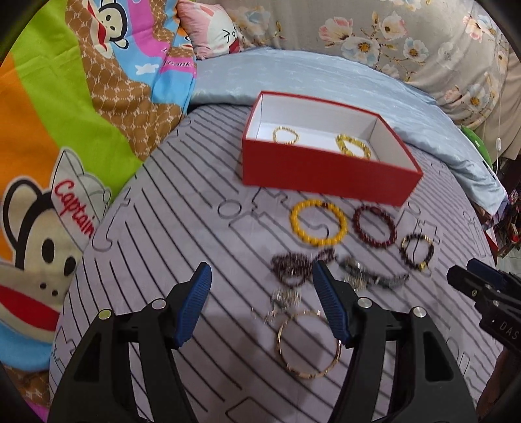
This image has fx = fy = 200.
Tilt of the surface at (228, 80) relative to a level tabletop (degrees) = 1
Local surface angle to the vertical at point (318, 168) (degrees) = 1
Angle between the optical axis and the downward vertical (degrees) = 38
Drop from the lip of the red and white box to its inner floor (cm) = 6.3
